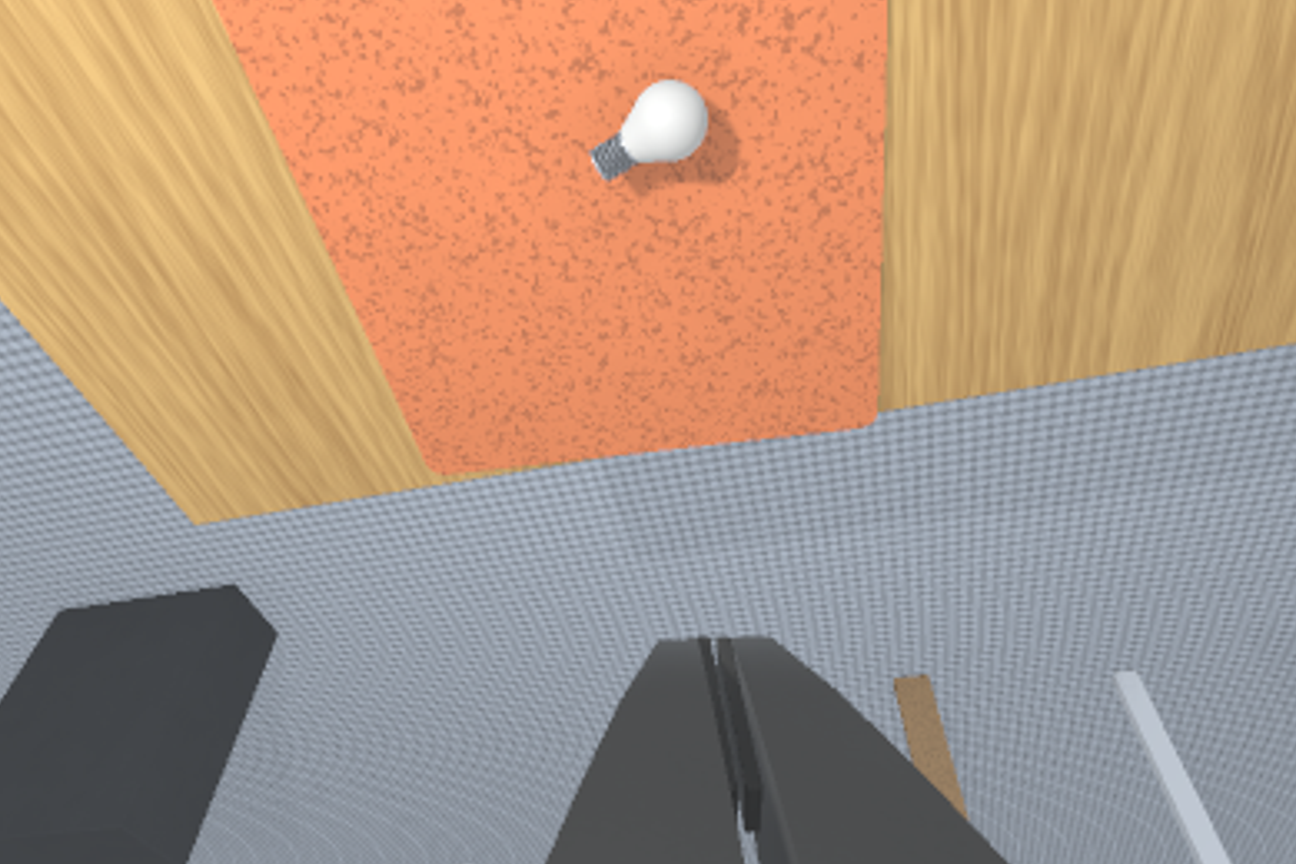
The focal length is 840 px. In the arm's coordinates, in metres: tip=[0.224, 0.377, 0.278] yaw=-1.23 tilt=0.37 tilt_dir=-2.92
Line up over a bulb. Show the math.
Bulb: pixel (656, 131)
Where the gripper would land: (674, 28)
Error right in the image ≈ -0.006 m
Error up in the image ≈ -0.026 m
Image right, in the arm's axes = (cos(yaw), sin(yaw)) = (cos(-1.23), sin(-1.23)) = (0.334, -0.942)
Image up, in the arm's axes = (-sin(yaw), cos(yaw)) = (0.942, 0.334)
Move = error right * image right + error up * image up = -0.006 * (0.334, -0.942) + (-0.026) * (0.942, 0.334) = (-0.026, -0.003) m
Target = tip + move = (0.224, 0.377) + (-0.026, -0.003) = (0.198, 0.374) m
Distance to move = sqrt((-0.026)^2 + (-0.003)^2) = 0.026 m
Lined up to begin with (within 0.02 m)? 0.026 >= 0.02, so no
